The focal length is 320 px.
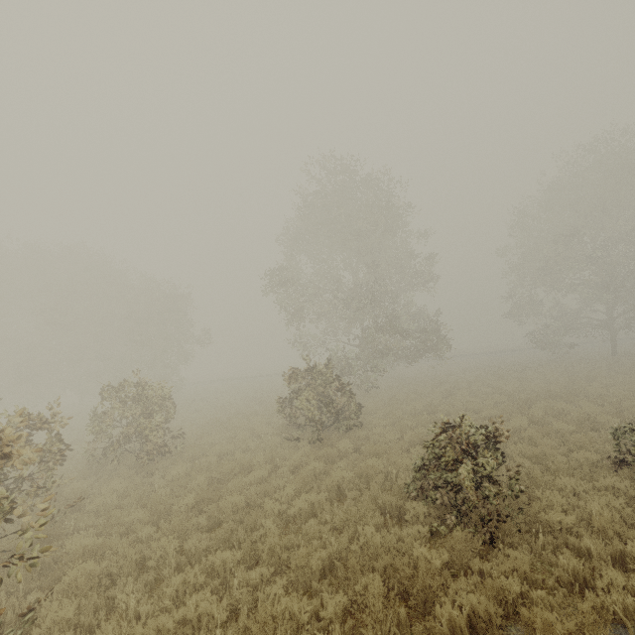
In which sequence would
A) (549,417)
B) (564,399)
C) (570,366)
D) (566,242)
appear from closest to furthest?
(549,417) < (564,399) < (570,366) < (566,242)

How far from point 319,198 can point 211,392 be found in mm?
21611

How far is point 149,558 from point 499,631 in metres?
6.32

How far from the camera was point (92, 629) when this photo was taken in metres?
4.80

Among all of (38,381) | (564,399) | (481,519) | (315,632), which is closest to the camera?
(315,632)

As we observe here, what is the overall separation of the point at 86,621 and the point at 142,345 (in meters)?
25.6

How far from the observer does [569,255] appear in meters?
26.3

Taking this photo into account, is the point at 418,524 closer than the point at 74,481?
Yes

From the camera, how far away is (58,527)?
7547mm

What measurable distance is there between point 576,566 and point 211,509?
7.26 m

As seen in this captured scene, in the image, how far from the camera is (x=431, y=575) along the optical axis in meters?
4.69

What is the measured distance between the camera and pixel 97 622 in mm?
5031

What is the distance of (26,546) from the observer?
4.63 metres

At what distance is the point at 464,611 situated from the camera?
4.27m

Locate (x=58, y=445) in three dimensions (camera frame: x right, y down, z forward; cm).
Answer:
(-716, 355, 877)

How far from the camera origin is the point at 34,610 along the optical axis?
5.25 metres

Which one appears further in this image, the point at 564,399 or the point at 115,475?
the point at 564,399

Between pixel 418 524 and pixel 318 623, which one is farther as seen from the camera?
pixel 418 524

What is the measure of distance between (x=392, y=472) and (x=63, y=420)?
30.4 ft

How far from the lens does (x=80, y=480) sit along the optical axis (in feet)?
33.3

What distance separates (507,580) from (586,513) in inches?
115
